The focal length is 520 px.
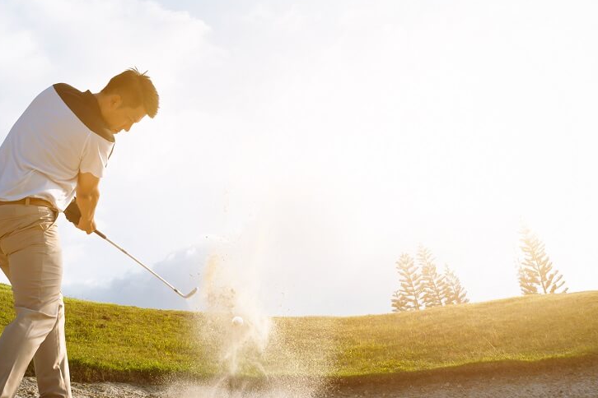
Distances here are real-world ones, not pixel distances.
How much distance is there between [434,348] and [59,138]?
12904 millimetres

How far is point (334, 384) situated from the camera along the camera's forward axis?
40.8 ft

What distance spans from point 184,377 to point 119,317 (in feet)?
22.1

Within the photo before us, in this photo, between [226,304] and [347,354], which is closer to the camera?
[226,304]

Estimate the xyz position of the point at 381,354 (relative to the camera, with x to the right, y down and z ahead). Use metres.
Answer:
(2.22, 4.23, 14.79)

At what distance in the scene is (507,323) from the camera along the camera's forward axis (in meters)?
16.5

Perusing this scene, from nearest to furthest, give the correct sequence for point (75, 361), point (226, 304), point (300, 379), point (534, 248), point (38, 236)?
point (38, 236), point (226, 304), point (75, 361), point (300, 379), point (534, 248)

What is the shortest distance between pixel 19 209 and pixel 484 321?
16.1m

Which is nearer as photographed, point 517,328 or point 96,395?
point 96,395

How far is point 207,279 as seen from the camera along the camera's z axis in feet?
29.6

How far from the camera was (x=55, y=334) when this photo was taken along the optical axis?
15.5 ft

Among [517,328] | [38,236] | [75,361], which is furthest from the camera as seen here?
[517,328]

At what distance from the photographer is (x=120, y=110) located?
4.57 metres

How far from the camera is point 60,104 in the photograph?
435 centimetres

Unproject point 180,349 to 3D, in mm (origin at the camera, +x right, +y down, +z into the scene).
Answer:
(-3310, 4159, 14683)

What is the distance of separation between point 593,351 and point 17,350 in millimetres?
12738

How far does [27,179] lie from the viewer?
4.12 meters

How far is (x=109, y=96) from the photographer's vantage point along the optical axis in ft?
15.0

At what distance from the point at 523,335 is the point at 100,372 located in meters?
11.1

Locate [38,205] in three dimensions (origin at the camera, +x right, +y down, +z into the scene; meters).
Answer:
(-2.12, 0.05, 4.14)

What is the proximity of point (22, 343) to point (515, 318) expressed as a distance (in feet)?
52.6

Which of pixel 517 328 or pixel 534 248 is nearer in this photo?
pixel 517 328

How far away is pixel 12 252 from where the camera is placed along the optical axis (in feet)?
13.6
